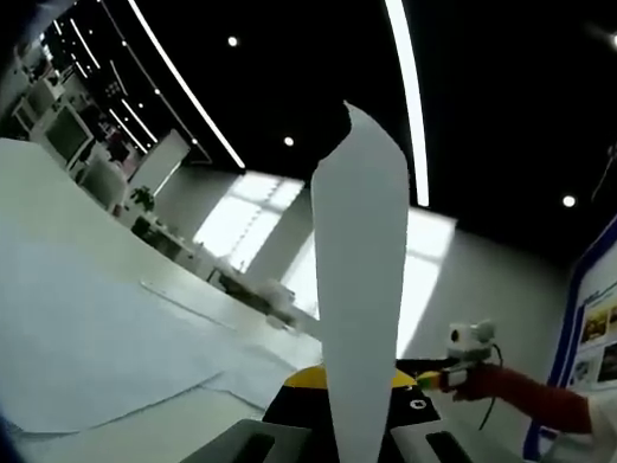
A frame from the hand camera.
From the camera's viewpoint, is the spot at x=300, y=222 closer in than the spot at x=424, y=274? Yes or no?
No.
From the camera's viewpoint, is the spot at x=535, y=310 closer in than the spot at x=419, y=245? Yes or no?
Yes.
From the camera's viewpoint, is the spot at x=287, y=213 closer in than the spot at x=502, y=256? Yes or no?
No.
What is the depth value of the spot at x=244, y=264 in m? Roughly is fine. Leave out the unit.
3.6
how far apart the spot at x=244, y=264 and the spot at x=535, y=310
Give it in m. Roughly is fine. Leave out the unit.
3.8
